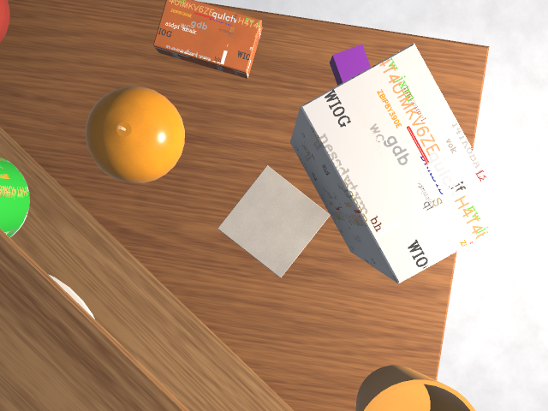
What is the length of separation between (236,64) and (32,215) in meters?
0.204

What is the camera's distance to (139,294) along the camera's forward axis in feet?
1.433

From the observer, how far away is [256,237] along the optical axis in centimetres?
38.5

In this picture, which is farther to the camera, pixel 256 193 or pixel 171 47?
pixel 171 47

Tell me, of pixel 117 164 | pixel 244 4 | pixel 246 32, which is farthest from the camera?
pixel 244 4

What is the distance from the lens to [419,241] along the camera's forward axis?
0.272 meters

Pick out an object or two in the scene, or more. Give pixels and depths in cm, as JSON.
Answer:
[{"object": "cube", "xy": [273, 221], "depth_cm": 38.5}]

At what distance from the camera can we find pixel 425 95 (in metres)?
0.271

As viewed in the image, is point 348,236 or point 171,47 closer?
point 348,236

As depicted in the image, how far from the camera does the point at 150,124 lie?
0.378m

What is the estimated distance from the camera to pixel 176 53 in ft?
1.388

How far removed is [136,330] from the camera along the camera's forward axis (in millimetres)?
437

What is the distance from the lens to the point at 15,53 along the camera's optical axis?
0.441m

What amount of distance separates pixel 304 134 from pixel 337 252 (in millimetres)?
152

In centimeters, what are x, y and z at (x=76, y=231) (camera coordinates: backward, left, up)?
(-43.6, 16.0, -2.1)

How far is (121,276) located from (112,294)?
0.017m

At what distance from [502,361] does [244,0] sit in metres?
0.980

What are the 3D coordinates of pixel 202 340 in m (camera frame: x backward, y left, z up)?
(-0.437, 0.058, -0.109)
